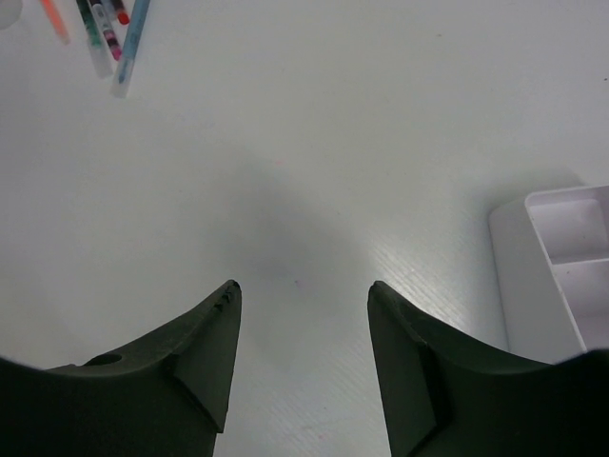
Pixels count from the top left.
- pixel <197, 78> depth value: 35 cm
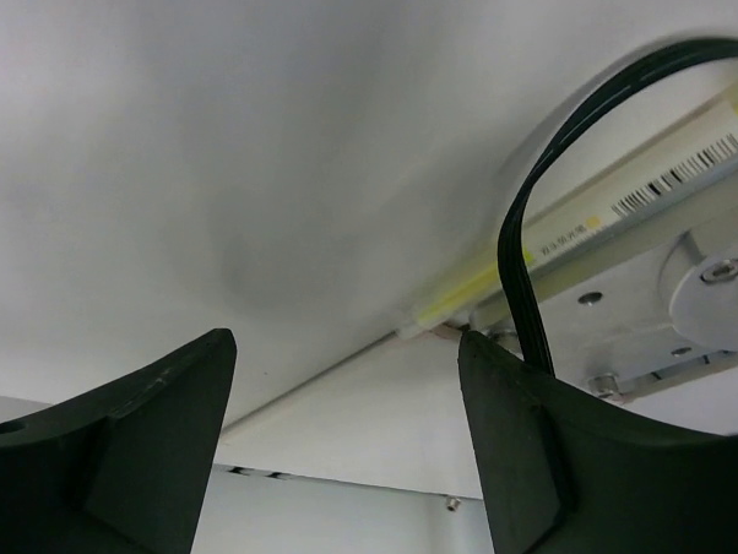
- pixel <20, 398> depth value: 22 cm
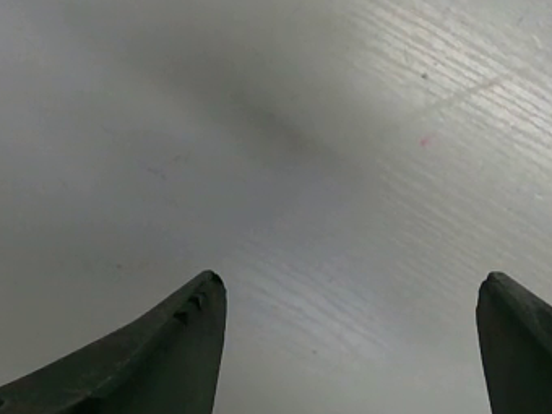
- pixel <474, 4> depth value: 22 cm
